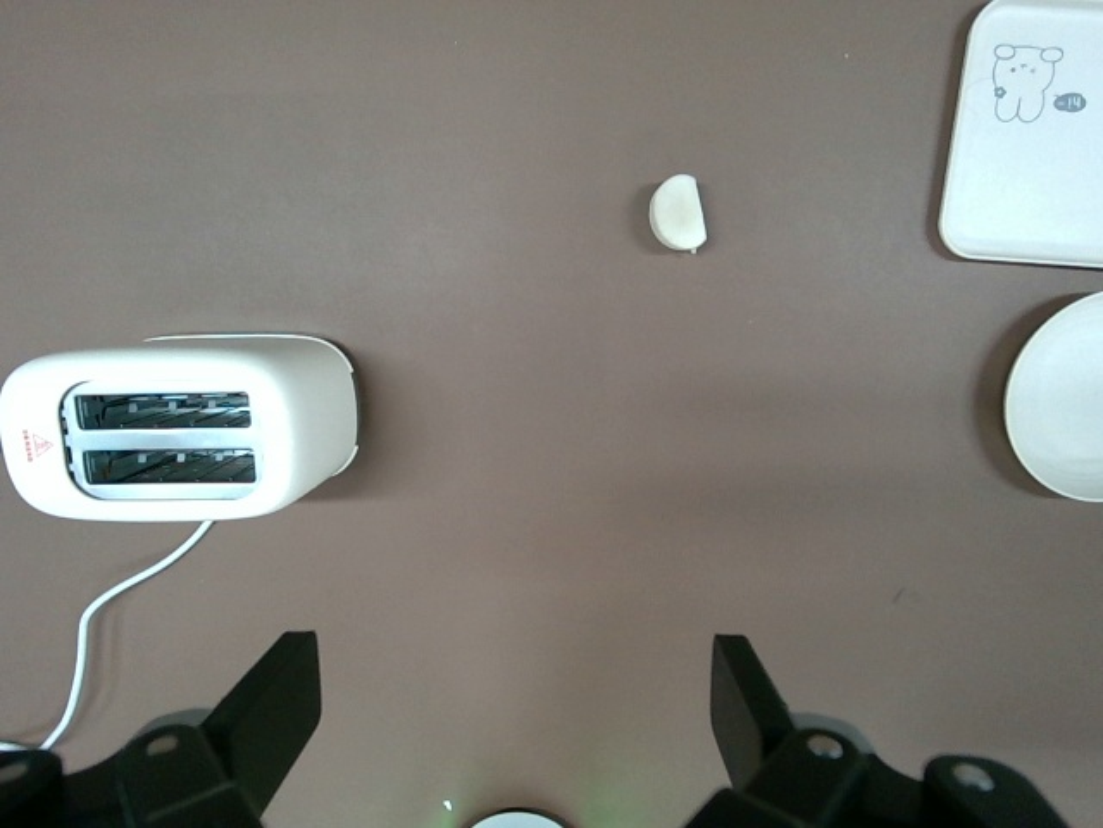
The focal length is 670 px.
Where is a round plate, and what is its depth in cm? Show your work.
Pixel: (1055, 383)
Edges: (1053, 316), (1053, 490)
Apparent size = 490 − 316 = 174 px
Real size ≈ 16.5 cm
Distance = focal length × real size / apparent size = 670 × 16.5 / 174 = 63.5 cm
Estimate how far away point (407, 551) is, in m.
0.665
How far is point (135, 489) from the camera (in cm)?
50.5
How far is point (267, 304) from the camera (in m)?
0.625
